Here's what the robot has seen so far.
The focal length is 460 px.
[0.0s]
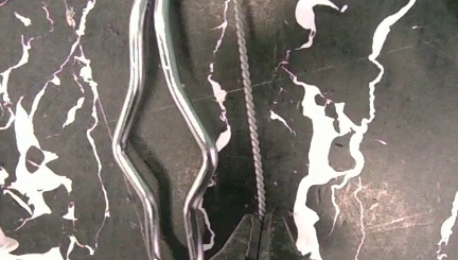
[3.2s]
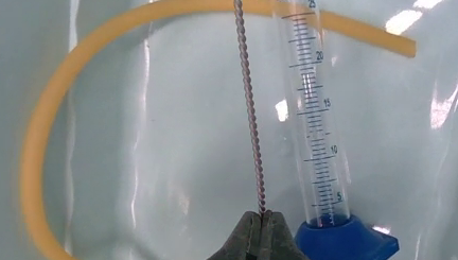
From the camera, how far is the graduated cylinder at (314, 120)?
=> 19.8 cm.
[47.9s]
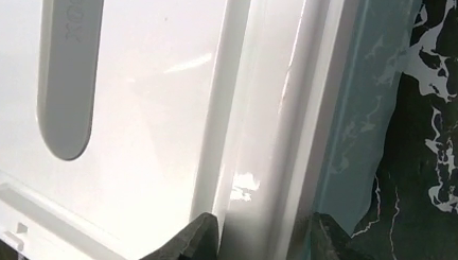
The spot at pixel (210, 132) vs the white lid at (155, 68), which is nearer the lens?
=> The spot at pixel (210, 132).
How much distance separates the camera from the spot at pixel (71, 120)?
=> 21.7 cm.
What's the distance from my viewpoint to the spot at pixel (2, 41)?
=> 23.3 cm.
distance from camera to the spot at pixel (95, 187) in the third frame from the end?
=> 16.7 cm.
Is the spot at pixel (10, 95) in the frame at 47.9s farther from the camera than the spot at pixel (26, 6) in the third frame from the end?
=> Yep.
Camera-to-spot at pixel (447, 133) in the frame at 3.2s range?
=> 20.3 cm.
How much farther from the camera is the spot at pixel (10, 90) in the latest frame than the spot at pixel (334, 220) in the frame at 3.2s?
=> 3.5 cm.
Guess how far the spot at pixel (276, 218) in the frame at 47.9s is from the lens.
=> 13.9 cm.
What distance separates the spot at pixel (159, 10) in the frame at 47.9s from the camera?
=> 17.8 cm.
